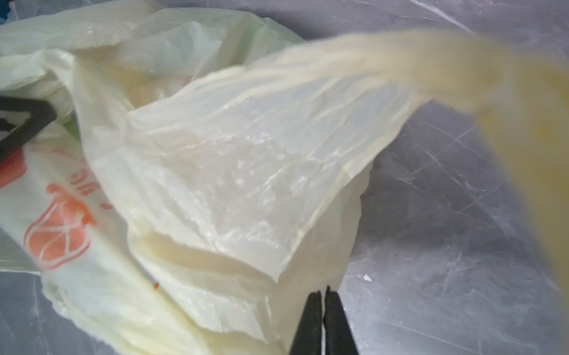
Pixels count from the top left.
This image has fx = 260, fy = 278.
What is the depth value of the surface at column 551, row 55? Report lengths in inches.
6.3 in, roughly.
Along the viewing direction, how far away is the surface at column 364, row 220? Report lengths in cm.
Its depth is about 20.2 cm.
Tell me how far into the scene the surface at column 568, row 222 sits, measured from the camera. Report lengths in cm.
About 14.6 cm.
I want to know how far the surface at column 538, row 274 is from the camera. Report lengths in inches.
The surface at column 538, row 274 sits about 5.9 in away.
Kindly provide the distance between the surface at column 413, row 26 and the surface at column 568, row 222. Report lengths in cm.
Best guess: 18.0 cm.
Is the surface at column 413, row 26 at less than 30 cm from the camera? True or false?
true
